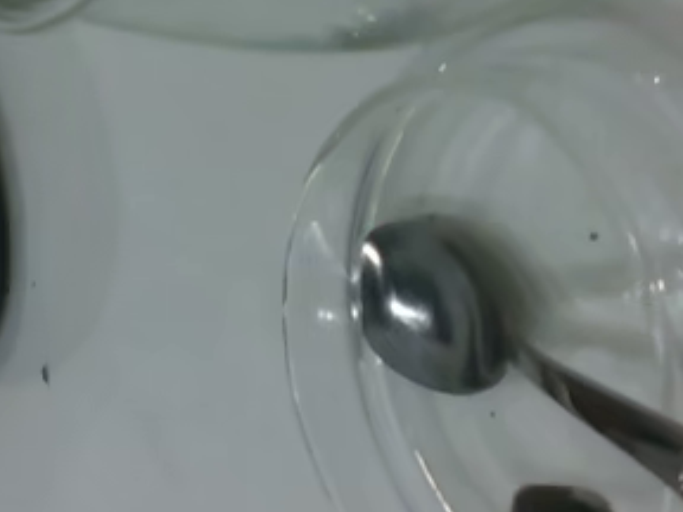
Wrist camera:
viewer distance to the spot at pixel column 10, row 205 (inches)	13
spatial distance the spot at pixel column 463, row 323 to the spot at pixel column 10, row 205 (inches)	7
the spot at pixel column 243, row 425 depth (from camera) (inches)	11
